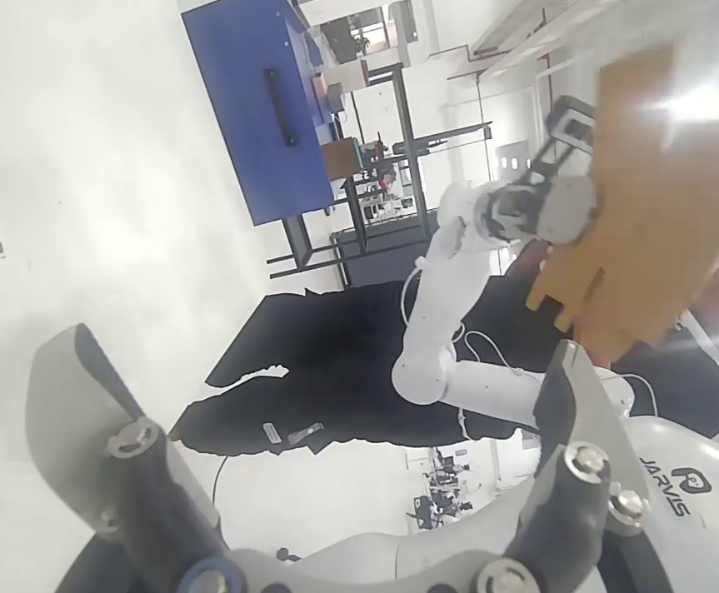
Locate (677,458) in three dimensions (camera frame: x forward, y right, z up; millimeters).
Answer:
(391, 336, -169)

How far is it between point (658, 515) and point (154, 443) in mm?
458

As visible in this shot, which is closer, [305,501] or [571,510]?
[571,510]

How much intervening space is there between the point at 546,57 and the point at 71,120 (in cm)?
829.9

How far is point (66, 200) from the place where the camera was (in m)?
0.339

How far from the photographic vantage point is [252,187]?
2.682 ft

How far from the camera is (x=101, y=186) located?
0.388 metres

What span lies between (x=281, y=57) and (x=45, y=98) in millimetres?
522

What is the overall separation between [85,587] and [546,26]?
7970 millimetres

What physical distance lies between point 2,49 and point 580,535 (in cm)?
46.3

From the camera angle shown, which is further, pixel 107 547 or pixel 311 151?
pixel 311 151

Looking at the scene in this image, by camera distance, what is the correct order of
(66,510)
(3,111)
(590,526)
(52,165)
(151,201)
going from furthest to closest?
(151,201)
(52,165)
(3,111)
(66,510)
(590,526)

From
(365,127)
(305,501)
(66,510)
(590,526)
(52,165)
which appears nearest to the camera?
(590,526)

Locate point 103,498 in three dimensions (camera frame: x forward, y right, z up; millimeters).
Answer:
(71, -48, -38)

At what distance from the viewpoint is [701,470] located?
0.372m

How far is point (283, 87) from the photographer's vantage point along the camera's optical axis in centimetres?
78.2

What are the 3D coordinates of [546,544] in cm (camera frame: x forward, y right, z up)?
(6.3, 3.2, -4.2)

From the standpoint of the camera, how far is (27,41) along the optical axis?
0.334m

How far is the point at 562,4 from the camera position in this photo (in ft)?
20.133

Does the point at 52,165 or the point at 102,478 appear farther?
the point at 52,165

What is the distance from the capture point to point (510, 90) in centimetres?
702.0

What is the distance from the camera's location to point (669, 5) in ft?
16.204

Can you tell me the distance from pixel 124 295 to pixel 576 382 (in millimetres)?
395
